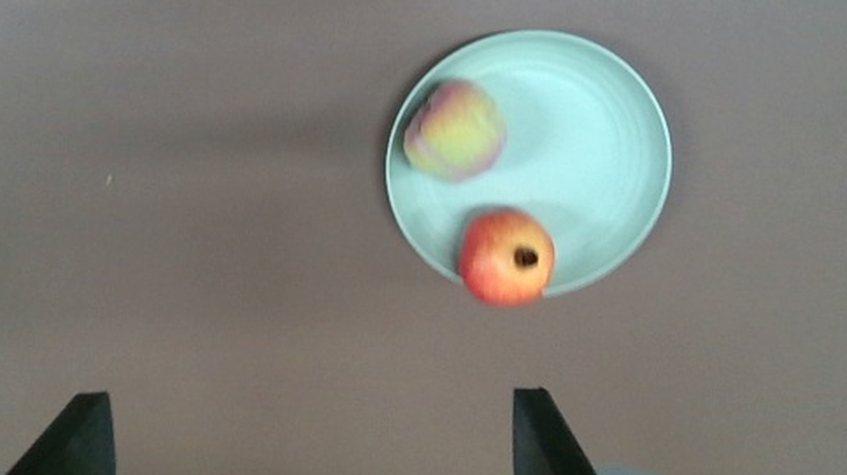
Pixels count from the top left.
As shown by the wrist cam, the gripper reaches the green plate at pixel (602, 151) in aim by moving up.
To be in line with the green plate at pixel (602, 151), the fingertips should slide 21.1 cm right.
Counting only the direction the gripper points, the green plate at pixel (602, 151) is ahead of the jaw tips by 38.5 cm.
